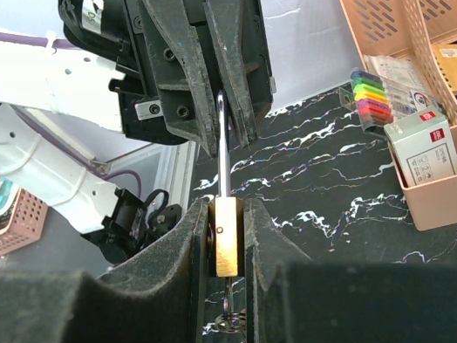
(1) Quick check: width of the white box at x=424, y=147?
A) 0.06 m B) 0.12 m
Solution: A
(2) Distance, the steel shackle at x=223, y=145 to the white box at x=424, y=147?
A) 0.07 m B) 0.30 m C) 0.03 m D) 0.14 m
Solution: B
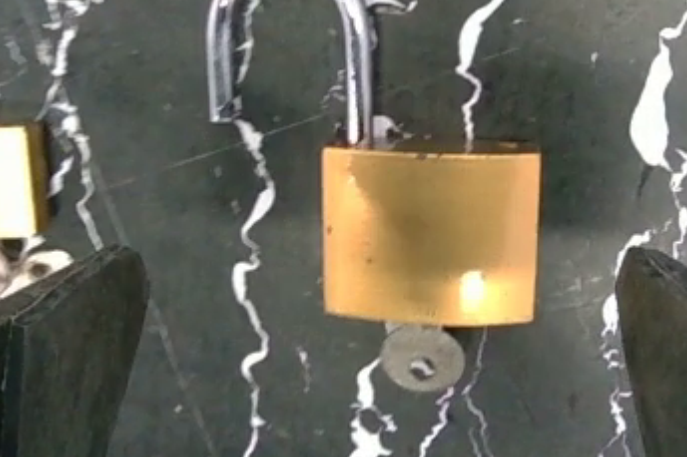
(3) Quick check: width of the key at x=424, y=356? Round it.
Solution: 0.02 m
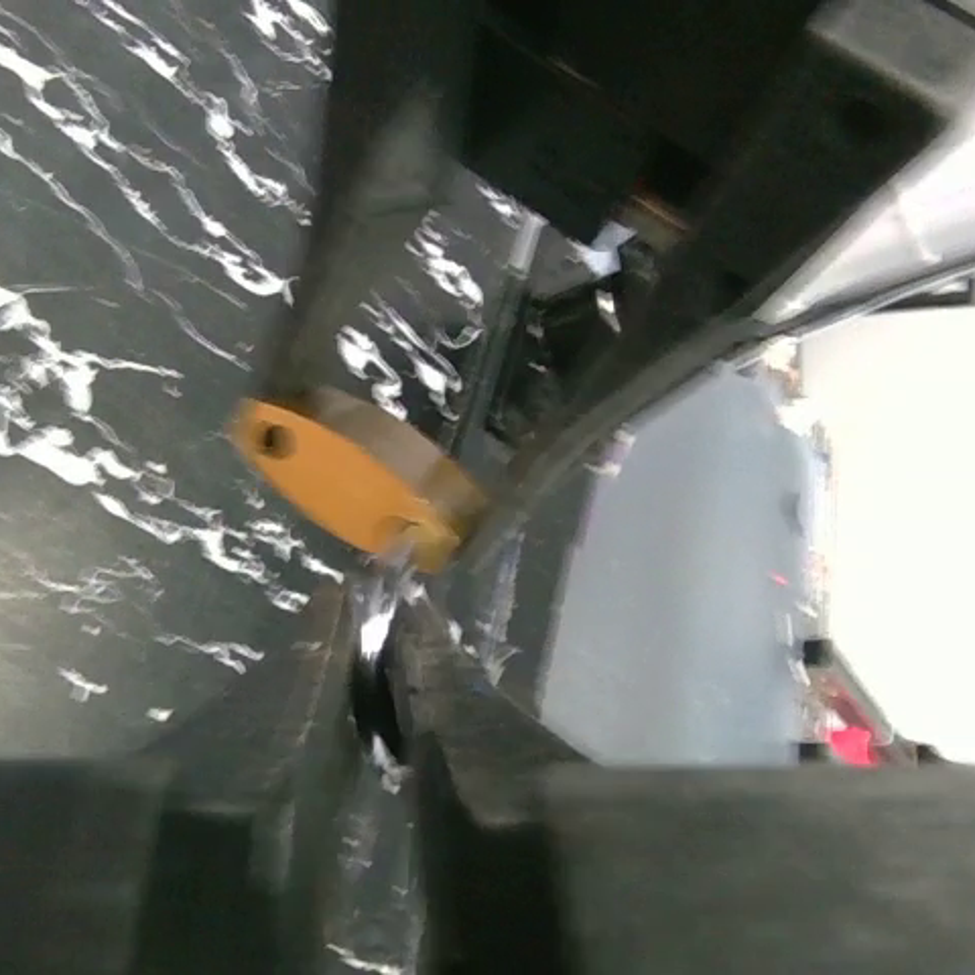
(4) Quick check: width of the padlock at x=352, y=472? Round it.
Solution: 0.03 m
